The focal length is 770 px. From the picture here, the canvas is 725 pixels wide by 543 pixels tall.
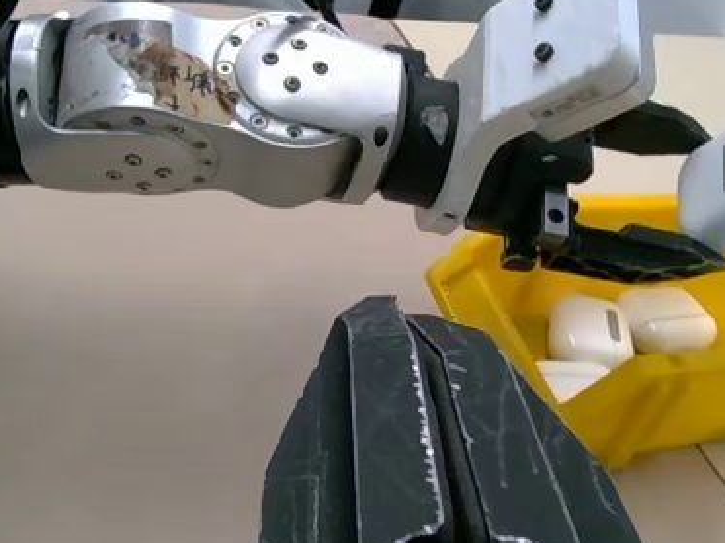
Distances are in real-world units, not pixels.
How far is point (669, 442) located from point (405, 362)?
31.6 cm

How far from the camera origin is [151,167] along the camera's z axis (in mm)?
262

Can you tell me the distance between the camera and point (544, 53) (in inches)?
9.03

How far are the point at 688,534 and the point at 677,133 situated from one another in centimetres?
17.0

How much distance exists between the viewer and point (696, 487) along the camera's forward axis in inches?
13.81

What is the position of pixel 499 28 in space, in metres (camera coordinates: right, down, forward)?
(0.044, -0.078, 0.250)

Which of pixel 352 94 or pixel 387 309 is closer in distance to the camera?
pixel 387 309

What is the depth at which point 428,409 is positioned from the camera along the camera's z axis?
0.226ft

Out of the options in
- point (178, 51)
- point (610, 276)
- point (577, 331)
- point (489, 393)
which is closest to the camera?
point (489, 393)

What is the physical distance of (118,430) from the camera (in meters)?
0.317

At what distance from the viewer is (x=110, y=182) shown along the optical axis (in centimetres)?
27.1

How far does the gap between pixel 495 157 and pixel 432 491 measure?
219mm

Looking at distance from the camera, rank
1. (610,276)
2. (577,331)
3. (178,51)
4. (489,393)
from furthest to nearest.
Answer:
(577,331) → (610,276) → (178,51) → (489,393)

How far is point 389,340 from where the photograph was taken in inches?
3.05

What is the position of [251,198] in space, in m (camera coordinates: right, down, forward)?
(-0.040, -0.026, 0.275)

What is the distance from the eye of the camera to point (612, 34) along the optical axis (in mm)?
211

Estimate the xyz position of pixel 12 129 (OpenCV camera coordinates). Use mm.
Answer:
(-117, -47, 254)

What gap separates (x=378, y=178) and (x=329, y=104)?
0.034 metres

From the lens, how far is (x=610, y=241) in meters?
0.288

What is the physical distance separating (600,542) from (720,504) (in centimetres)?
32.9

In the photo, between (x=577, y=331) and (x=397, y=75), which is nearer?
(x=397, y=75)
